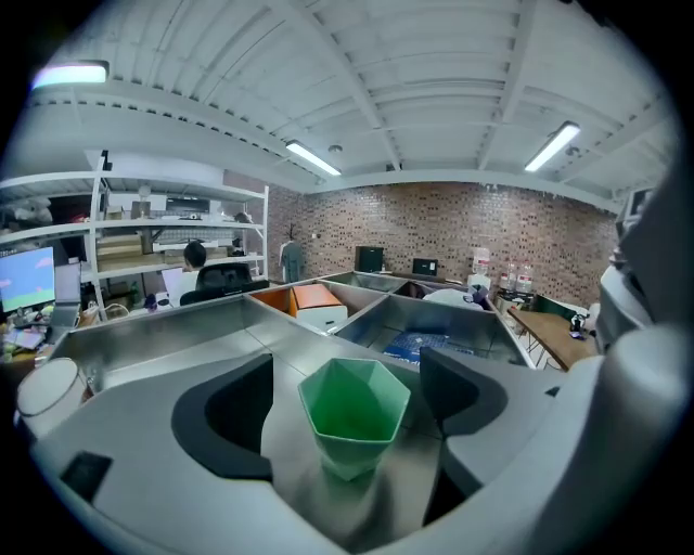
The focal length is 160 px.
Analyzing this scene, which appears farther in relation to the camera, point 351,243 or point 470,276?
point 351,243

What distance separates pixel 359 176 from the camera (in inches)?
122.33

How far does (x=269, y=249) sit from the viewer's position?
4.60 m

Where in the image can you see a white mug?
[50, 385]

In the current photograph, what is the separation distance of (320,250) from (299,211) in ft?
3.93

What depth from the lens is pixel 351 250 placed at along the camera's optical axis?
344.6 centimetres

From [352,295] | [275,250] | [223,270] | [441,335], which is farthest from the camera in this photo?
[275,250]

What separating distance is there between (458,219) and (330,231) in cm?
258.8

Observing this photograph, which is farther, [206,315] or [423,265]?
[423,265]

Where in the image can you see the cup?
(354, 410)

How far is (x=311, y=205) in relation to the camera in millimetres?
3762

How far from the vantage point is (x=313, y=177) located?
353.6 cm

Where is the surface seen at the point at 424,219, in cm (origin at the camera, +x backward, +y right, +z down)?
(-271.9, 135.9, -97.1)

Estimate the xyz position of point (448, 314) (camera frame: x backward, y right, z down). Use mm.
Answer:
(-288, 195, 82)

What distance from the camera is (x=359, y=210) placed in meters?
3.26

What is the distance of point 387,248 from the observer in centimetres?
310.2

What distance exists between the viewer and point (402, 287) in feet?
1.50

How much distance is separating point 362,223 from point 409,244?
1026 millimetres

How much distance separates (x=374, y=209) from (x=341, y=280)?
2867 millimetres
